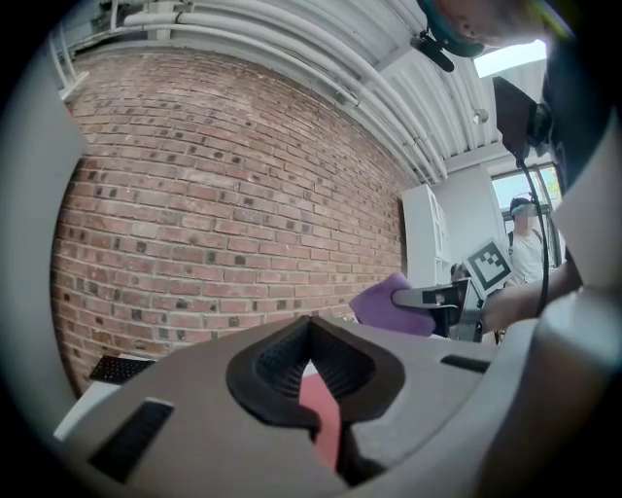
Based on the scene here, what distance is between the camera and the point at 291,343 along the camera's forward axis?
8.1 centimetres

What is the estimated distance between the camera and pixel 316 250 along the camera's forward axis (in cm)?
71.7

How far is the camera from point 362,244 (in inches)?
36.38

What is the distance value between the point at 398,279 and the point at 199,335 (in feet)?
2.076

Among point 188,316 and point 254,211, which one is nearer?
point 188,316

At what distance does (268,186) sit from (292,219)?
0.182m

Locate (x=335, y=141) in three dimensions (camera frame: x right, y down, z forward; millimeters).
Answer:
(193, -753, 912)

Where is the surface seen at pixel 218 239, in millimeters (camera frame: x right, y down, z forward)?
(-330, -24, 484)

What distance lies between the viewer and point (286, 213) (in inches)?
25.49

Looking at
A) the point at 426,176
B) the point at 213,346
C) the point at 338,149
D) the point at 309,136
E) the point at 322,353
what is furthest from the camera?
the point at 426,176

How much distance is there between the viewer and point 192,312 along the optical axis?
16.04 inches

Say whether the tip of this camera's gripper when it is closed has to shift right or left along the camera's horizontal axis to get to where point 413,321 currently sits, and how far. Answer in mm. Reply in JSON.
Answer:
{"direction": "right", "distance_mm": 171}

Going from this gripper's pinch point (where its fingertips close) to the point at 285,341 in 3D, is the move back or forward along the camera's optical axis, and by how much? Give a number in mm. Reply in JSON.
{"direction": "back", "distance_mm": 34}

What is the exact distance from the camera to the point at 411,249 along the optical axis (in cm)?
115.9

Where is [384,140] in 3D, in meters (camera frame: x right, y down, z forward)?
(0.860, -1.209, 1.349)

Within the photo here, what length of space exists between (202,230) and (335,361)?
0.565m

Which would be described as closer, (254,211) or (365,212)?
(254,211)

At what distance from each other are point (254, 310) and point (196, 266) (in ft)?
0.888

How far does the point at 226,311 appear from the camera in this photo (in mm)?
473

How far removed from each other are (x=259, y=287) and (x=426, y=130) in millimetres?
2145

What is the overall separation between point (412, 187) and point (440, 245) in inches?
42.76

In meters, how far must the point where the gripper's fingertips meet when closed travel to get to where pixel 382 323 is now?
0.201

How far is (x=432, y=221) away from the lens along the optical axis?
1.014m

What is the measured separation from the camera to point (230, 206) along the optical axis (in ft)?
1.709

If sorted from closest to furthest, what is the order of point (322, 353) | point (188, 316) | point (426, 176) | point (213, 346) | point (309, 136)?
point (213, 346) < point (322, 353) < point (188, 316) < point (309, 136) < point (426, 176)

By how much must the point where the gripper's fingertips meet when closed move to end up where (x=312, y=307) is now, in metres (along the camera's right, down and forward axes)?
(0.009, 0.242, 0.562)
